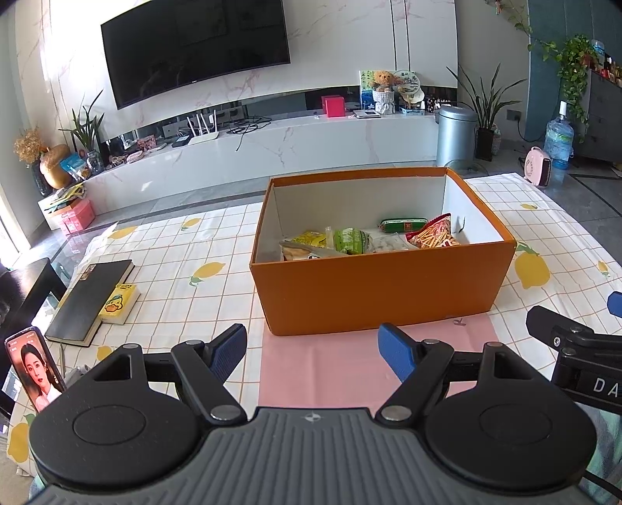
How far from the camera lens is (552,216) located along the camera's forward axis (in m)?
0.481

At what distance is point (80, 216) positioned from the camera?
1.527 m

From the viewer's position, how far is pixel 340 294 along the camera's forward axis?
0.301m

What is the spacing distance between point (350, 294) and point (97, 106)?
2226 millimetres

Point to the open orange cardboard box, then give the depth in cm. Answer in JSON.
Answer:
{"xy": [373, 288], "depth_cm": 29.6}

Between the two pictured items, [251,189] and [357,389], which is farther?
[251,189]

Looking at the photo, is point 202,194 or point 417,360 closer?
point 417,360

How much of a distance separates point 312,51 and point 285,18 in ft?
0.955

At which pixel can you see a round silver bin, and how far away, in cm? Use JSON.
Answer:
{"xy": [456, 136], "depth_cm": 144.7}

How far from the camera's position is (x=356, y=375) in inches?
11.54

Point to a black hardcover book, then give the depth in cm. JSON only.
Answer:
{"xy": [91, 301], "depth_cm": 40.1}

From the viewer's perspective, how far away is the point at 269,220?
0.398m

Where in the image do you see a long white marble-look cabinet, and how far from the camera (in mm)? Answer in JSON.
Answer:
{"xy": [272, 148], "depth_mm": 1624}

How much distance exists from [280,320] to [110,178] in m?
1.925

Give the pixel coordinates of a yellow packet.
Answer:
[309,238]

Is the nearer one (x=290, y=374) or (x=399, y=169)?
(x=290, y=374)

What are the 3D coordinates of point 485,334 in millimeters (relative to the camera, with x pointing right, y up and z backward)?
(213, -93, -305)

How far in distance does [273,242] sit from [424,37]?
1.940 metres

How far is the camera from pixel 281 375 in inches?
11.94

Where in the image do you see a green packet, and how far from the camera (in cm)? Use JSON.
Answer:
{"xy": [350, 241], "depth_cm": 37.7}

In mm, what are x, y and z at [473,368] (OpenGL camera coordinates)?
(56, -38, -85)

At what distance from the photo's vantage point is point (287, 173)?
1743 millimetres

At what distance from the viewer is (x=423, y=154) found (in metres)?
1.718
